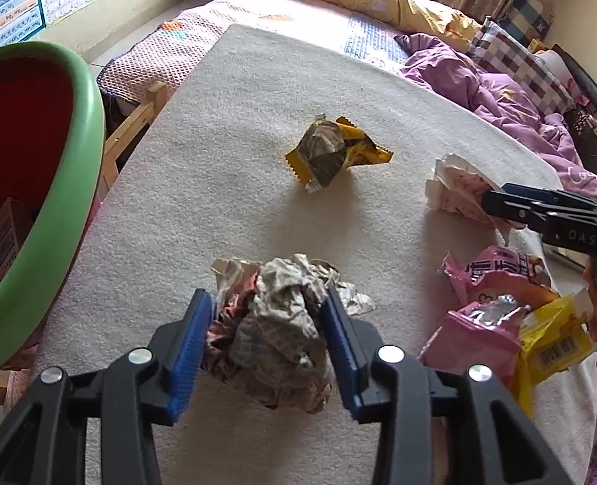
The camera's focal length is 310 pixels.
Query: Tell me the distance from the viewpoint to pixel (209,139). Give it in centimeters. Format: JSON
Result: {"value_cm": 20.0}
Query: Relative to the camera, is pixel (368,98) nearer than pixel (153,410)? Format: JSON
Result: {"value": false}
Query: Camera-wise, pixel (443,311) or pixel (511,138), which is closer? Format: JSON
Result: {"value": "pixel (443,311)"}
Query: How long would a straight line from pixel (51,316) to pixel (368,98) be? Give it in centimeters. Format: JSON
Result: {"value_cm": 31.0}
Query: How far would I have to move to get from pixel (443,311) to pixel (153,410) in a straight line? Give it in centimeters. Format: JSON
Result: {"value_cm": 18.6}
Query: What is the Euclidean distance between pixel (209,139) and pixel (382,352)? Give it in centimeters. Format: JSON
Result: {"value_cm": 17.9}
Query: please estimate depth for pixel (382,352)
Give it in centimeters. Format: JSON
Result: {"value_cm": 8.0}
Query: Guess how far pixel (51,316) is from the lens. Give it in centimeters. Format: JSON
Result: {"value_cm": 12.0}
